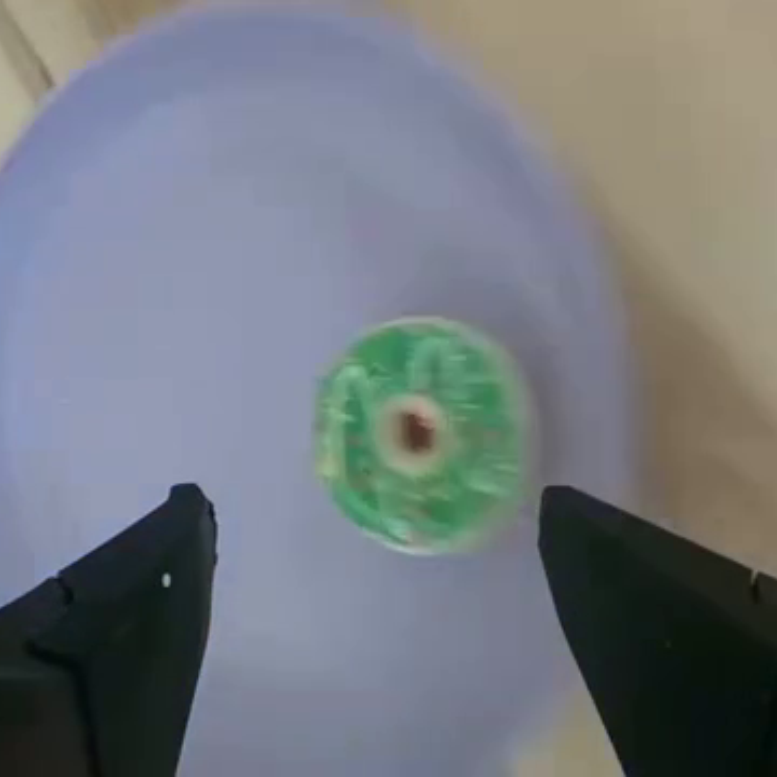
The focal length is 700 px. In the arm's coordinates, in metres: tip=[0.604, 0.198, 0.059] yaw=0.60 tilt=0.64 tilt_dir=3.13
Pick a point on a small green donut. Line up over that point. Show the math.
Small green donut: at (424, 432)
Going straight down, the gripper lands at: (467, 481)
Offset right in the image ≈ -0.010 m
Offset up in the image ≈ 0.009 m
Image right, in the arm's axes = (cos(yaw), sin(yaw)) = (cos(0.60), sin(0.60)) = (0.825, 0.565)
Image up, in the arm's axes = (-sin(yaw), cos(yaw)) = (-0.565, 0.825)
Move = offset right * image right + offset up * image up = -0.010 * (0.825, 0.565) + 0.009 * (-0.565, 0.825) = (-0.013, 0.002) m
Goal = tip + move = (0.604, 0.198) + (-0.013, 0.002) = (0.591, 0.200) m
Length of the move = sqrt((-0.013)^2 + 0.002^2) = 0.013 m
Lined up before the move (within 0.02 m)? 0.013 < 0.02, so yes
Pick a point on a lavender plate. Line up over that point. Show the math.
Lavender plate: at (160, 324)
Going straight down, the gripper lands at: (467, 481)
Offset right in the image ≈ -0.089 m
Offset up in the image ≈ 0.036 m
Image right, in the arm's axes = (cos(yaw), sin(yaw)) = (cos(0.60), sin(0.60)) = (0.825, 0.565)
Image up, in the arm's axes = (-sin(yaw), cos(yaw)) = (-0.565, 0.825)
Move = offset right * image right + offset up * image up = -0.089 * (0.825, 0.565) + 0.036 * (-0.565, 0.825) = (-0.094, -0.021) m
Goal = tip + move = (0.604, 0.198) + (-0.094, -0.021) = (0.510, 0.177) m
Length of the move = sqrt((-0.094)^2 + (-0.021)^2) = 0.096 m
Lined up before the move (within 0.02 m)? 0.096 >= 0.02, so no
